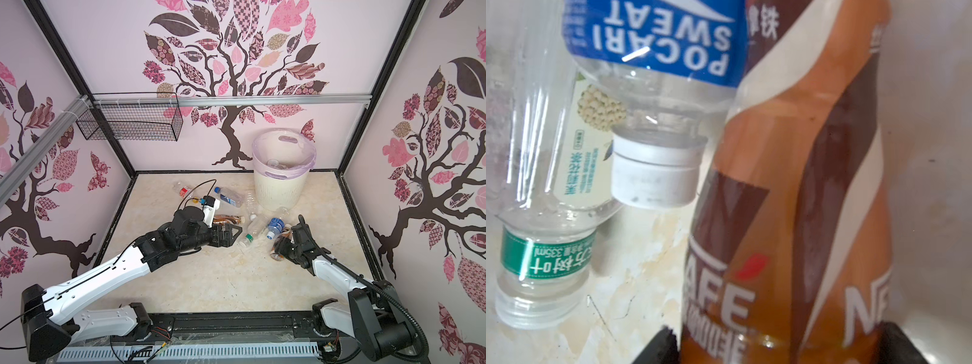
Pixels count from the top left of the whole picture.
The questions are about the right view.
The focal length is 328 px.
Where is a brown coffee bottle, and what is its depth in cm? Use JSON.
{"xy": [792, 182], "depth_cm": 7.2}
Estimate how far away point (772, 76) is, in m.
0.076
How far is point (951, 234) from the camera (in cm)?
10.2
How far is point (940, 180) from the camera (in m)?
0.103
